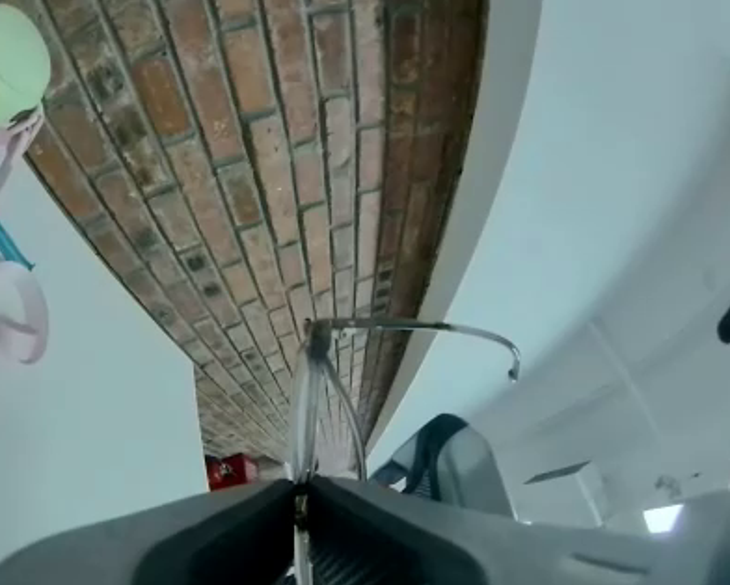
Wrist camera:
Tell me how far into the scene point <276, 414> sits, measured from the camera. No need to be exact.
45 inches from the camera.
What is the depth value of point <481, 384>? No need to be exact.
Maybe 59 inches.
Not the pixel distance, the real one: how far is point <362, 278> from point <481, 384>? No need to be exact.
Around 44 inches.
distance from point <276, 414> to point <442, 265>? No need to be exact.
Estimated: 37 inches.
What is the depth value of point <421, 246>? No need to be exact.
Maybe 29 inches.
Give me the difference in range between point <207, 449> and point <321, 118>, the first being farther. No need to be exact.
Roughly 30 inches farther from the camera.
Estimate the camera's range to point <362, 278>. No need to be exact.
Estimated at 29 inches.
